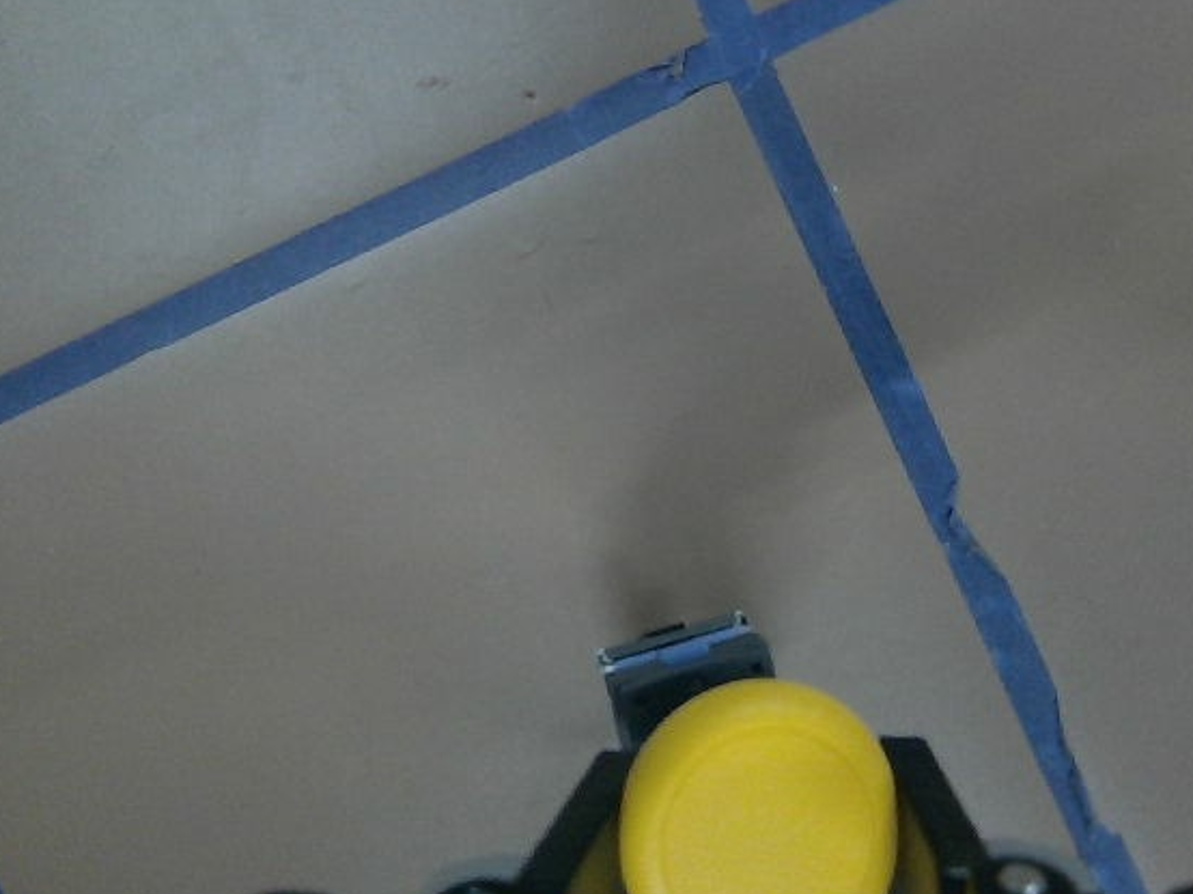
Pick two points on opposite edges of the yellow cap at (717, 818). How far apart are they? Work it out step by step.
True size ~ 3.8 cm
Endpoints: (621, 818), (894, 818)
Size in pixels = 894 - 621 = 273 px
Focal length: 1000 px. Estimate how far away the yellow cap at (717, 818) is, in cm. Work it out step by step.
Depth = focal length * true size / size in pixels = 1000 * 3.8 / 273 = 13.9 cm
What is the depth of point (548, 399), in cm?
22.2
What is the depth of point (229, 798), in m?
0.229
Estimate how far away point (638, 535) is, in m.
0.222
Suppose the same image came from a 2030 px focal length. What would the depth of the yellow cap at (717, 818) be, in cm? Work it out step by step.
Depth = focal length * true size / size in pixels = 2030 * 3.8 / 273 = 28.3 cm
